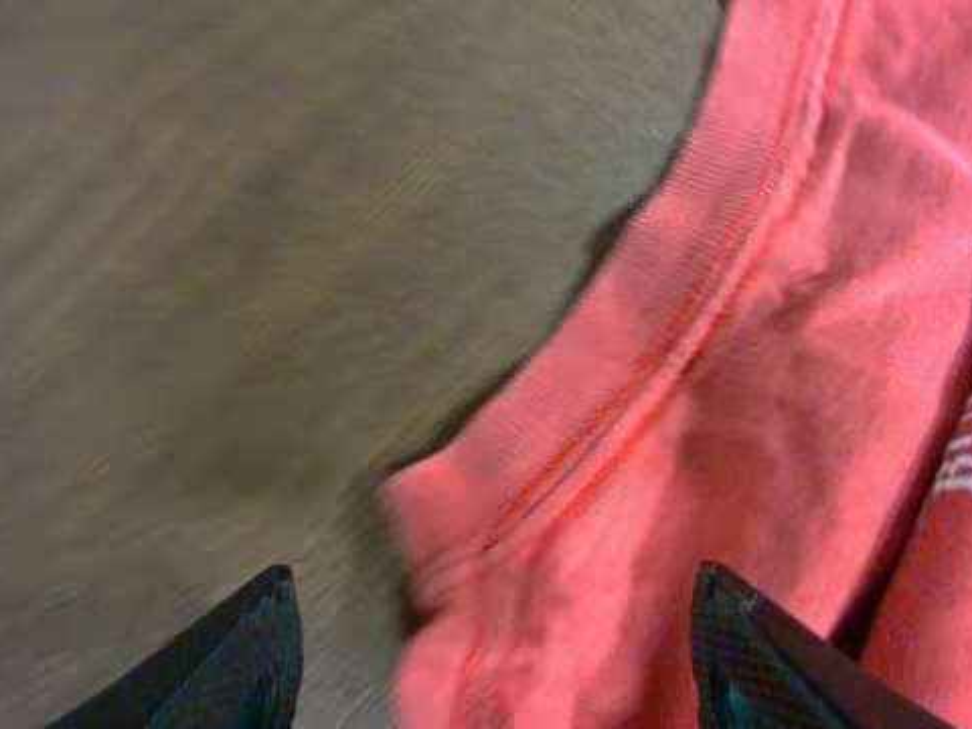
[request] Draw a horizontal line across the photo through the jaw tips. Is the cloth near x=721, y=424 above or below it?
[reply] In the photo, the cloth near x=721, y=424 is above the jaw tips.
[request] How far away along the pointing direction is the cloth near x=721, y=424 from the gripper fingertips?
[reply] 38 mm along the approach axis.
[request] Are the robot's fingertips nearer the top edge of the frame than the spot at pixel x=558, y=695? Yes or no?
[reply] Yes.
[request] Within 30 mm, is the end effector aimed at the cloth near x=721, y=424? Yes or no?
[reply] No
